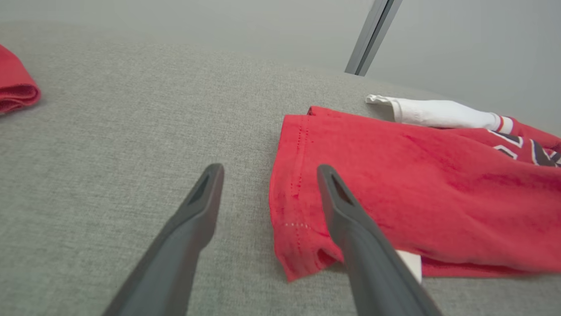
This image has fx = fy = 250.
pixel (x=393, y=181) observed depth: 0.141 m.
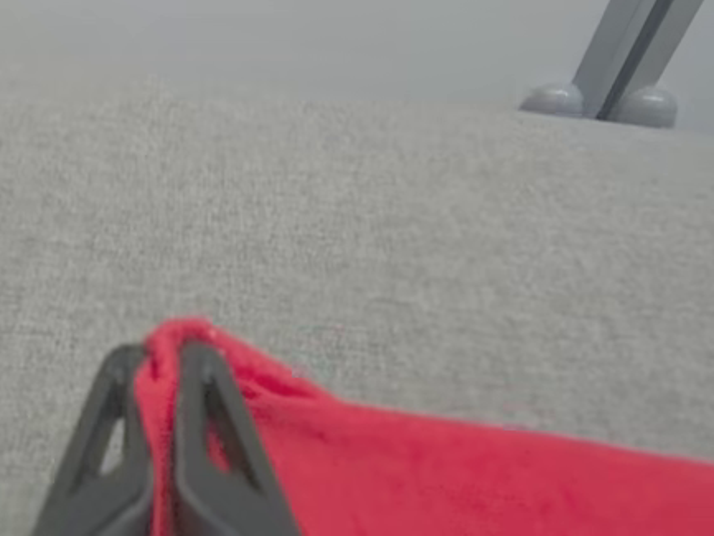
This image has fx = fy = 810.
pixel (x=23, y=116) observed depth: 0.221 m.
